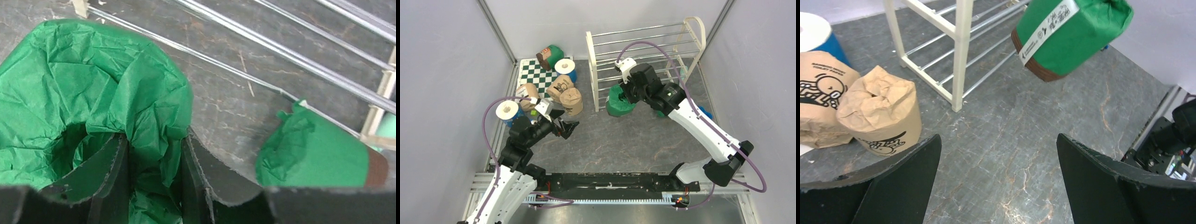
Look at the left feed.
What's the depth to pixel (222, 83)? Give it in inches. 17.7
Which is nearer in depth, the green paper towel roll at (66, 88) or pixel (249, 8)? green paper towel roll at (66, 88)
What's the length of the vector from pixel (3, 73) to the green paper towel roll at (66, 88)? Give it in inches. 1.1
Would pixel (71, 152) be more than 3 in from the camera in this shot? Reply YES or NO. YES
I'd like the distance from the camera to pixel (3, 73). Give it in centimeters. 11.4
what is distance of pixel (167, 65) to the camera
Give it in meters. 0.126
